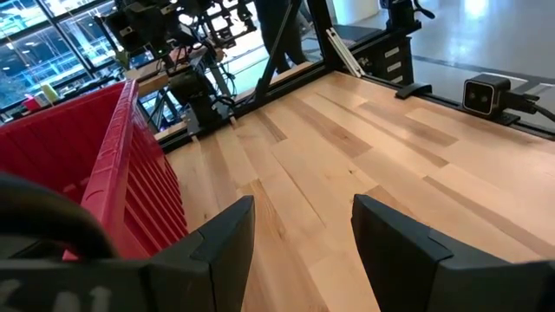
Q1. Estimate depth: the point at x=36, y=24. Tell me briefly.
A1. About 373.3 centimetres from the camera.

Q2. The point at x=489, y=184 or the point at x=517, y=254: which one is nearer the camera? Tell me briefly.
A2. The point at x=517, y=254 is closest.

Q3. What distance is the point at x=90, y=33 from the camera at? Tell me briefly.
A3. The point at x=90, y=33 sits about 395.4 centimetres away.

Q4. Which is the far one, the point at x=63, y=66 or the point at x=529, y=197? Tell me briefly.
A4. The point at x=63, y=66 is deeper.

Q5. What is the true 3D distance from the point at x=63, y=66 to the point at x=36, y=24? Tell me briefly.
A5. It's about 55.8 centimetres.

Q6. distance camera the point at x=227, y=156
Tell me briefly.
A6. 58.2 centimetres, roughly.

